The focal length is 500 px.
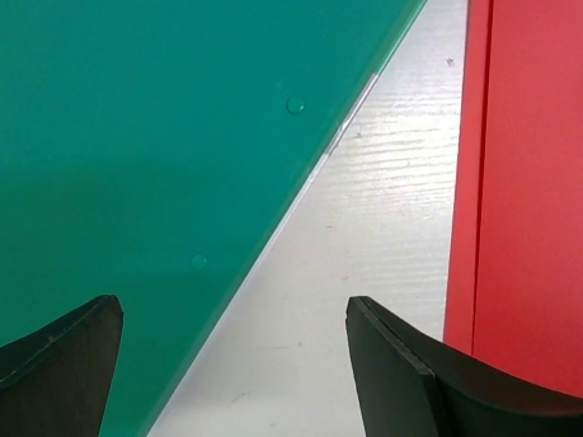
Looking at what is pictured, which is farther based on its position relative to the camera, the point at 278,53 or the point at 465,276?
the point at 465,276

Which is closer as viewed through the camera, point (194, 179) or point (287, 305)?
point (194, 179)

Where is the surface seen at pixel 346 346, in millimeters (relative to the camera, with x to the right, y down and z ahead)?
(28, 67, 259)

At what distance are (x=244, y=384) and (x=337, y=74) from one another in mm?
163

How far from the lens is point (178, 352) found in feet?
0.78

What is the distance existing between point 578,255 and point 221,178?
179 millimetres

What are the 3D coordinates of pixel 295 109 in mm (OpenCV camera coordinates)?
(1, -49, 231)

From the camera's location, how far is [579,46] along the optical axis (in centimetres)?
24.6

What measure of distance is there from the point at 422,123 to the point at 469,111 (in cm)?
2.3

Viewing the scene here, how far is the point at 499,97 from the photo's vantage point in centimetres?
24.8

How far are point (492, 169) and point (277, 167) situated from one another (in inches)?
4.15

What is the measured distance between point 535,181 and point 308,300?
0.12 meters

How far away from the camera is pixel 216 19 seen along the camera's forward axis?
230 millimetres

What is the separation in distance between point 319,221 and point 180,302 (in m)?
0.08

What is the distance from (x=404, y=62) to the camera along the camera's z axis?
0.816 feet

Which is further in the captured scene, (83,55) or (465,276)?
(465,276)

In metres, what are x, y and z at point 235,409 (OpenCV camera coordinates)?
(-0.030, 0.104, 0.261)

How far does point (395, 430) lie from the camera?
100 mm

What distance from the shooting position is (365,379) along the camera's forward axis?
127mm

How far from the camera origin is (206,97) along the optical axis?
9.13 inches

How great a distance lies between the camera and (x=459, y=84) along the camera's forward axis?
0.820ft
